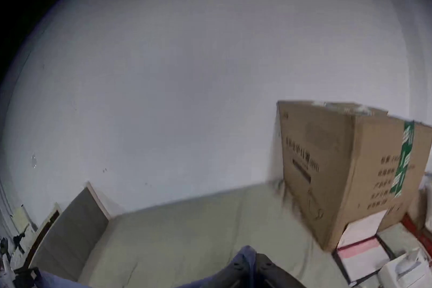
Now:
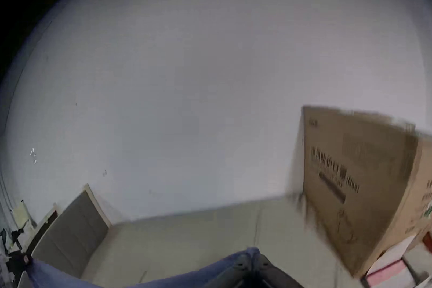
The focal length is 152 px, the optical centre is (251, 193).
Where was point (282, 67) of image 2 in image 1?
[257, 67]
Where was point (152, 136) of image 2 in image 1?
[146, 134]
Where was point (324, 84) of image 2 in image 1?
[298, 79]
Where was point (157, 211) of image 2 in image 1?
[152, 201]
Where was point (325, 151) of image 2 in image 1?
[294, 140]
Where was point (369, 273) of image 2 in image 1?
[339, 247]
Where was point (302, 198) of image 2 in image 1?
[282, 184]
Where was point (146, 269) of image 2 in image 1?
[143, 251]
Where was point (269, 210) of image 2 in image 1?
[251, 195]
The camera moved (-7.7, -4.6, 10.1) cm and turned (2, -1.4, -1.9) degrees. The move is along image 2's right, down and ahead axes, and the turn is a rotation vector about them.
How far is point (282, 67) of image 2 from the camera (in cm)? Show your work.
In image 1: (257, 67)
Lens distortion: too large to triangulate
Depth ≈ 54.9 cm
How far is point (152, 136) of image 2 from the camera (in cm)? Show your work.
In image 1: (146, 134)
Lens distortion: too large to triangulate
Depth ≈ 65.3 cm
